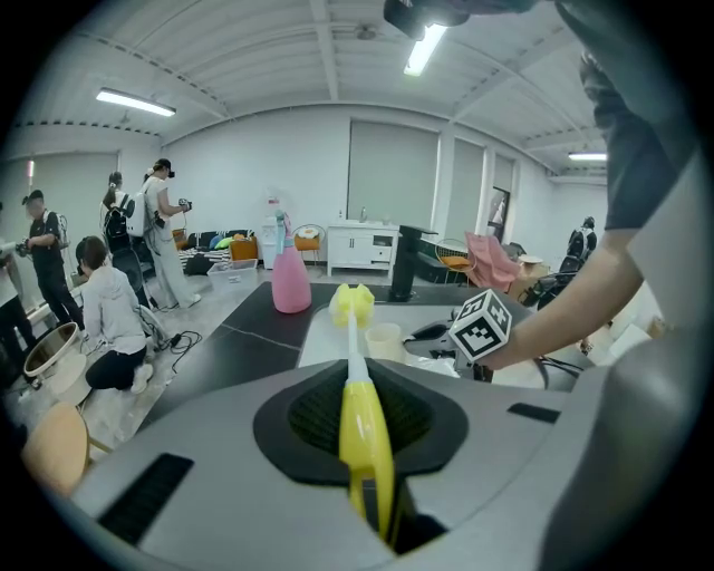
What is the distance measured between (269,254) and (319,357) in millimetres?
2675

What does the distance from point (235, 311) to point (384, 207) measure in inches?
111.07

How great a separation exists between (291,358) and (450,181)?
3333 millimetres

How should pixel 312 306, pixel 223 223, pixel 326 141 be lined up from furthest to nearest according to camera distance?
1. pixel 223 223
2. pixel 326 141
3. pixel 312 306

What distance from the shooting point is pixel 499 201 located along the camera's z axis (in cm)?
280.2

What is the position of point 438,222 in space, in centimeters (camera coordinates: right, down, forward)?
(147.6, -101.0, 270.3)

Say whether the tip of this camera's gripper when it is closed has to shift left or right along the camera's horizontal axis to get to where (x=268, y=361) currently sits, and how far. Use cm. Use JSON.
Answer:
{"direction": "left", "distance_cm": 13.7}

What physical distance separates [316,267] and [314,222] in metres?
0.750

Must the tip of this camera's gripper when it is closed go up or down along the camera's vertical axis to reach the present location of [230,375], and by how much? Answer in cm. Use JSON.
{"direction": "down", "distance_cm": 7.9}

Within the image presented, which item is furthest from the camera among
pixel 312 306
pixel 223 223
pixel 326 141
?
pixel 223 223

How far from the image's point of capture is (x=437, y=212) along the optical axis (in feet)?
8.707

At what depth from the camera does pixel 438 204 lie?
2593mm

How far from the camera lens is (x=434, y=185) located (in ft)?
8.436

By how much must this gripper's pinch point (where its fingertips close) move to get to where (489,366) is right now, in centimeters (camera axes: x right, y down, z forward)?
(20.7, 8.7, 10.0)

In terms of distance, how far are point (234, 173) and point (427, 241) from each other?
130.21 inches

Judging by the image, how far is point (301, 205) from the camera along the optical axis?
2.534 meters

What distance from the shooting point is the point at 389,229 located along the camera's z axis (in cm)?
226.1

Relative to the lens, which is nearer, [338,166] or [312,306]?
[312,306]

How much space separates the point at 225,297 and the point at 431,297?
2.197 metres

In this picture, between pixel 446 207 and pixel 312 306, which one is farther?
pixel 446 207

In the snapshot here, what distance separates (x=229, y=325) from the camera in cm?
27.4

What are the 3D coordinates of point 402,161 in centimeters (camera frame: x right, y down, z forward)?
(78.1, -197.9, 240.9)

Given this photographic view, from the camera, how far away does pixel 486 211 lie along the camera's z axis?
2628 mm

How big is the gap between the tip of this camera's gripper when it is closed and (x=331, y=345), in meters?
0.188

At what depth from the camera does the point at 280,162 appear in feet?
7.334

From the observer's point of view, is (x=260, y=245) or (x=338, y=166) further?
(x=260, y=245)

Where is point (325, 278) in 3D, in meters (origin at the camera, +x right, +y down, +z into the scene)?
(-0.439, -0.020, 2.422)
